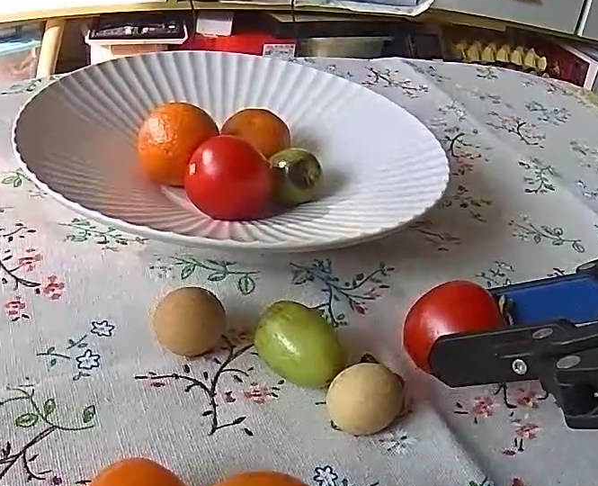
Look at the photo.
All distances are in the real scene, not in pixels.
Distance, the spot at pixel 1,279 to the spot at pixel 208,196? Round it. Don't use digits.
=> Nine centimetres
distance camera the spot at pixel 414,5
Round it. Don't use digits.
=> One hundred twenty-eight centimetres
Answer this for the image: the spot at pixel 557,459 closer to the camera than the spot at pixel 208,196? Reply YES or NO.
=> YES
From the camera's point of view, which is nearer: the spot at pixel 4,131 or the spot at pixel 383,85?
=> The spot at pixel 4,131
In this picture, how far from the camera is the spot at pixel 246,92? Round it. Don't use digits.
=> Thirty-eight centimetres
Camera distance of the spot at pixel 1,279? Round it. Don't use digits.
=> Twenty-six centimetres
